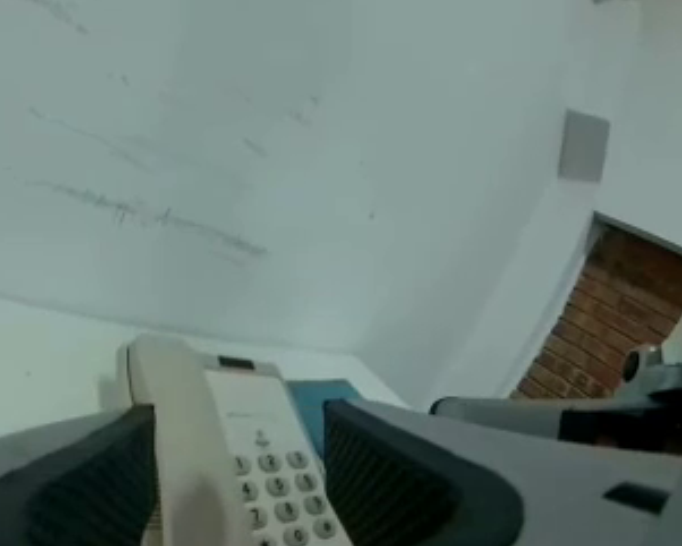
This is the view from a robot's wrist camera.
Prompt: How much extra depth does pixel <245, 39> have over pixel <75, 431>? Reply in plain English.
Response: 254 millimetres more distance.

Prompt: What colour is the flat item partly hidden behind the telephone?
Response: Blue-green

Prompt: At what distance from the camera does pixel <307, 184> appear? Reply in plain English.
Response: 455 millimetres from the camera.

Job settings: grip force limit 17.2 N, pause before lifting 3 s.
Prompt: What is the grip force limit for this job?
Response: 17.2 N

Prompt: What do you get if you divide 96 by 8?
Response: Dividing 96 by 8 gives 12.

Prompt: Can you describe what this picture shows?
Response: A gripper is reaching towards a push-button telephone on a flat surface beside a scuffed wall.

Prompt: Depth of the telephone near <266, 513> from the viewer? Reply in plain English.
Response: The camera is 207 millimetres from the telephone near <266, 513>.

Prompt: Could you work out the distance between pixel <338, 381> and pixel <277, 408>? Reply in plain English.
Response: 252 millimetres

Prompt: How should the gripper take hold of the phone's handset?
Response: Gently, around its middle

